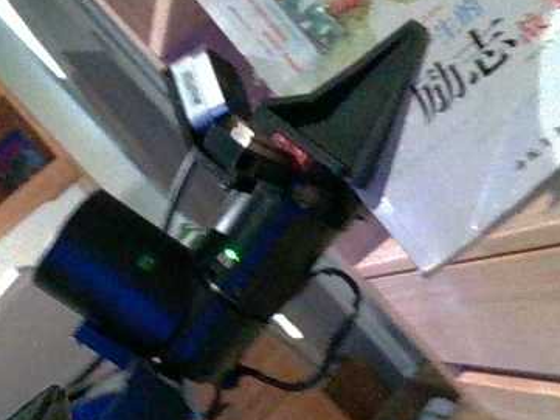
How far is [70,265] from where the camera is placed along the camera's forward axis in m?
0.282

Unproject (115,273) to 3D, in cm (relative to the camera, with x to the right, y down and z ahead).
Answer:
(-7.6, 3.0, 28.4)

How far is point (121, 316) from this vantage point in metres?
0.286

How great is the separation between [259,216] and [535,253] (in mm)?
245

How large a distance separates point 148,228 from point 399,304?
45.1 centimetres

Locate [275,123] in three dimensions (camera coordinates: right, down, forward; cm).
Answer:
(-0.2, -3.9, 28.3)

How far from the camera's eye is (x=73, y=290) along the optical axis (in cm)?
28.5

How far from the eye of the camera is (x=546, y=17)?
0.902 ft

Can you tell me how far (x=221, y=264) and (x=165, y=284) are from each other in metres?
0.028

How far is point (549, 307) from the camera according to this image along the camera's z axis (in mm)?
473

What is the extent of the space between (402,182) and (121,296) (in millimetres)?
140

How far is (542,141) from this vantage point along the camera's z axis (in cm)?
26.5

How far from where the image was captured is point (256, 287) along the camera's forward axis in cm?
29.4

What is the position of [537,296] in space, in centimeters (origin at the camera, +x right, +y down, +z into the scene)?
(19.9, 6.7, 47.6)

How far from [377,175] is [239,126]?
0.068 meters

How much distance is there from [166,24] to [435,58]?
32.7 centimetres

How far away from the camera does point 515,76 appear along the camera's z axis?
276 millimetres

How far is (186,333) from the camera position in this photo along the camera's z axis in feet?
0.957
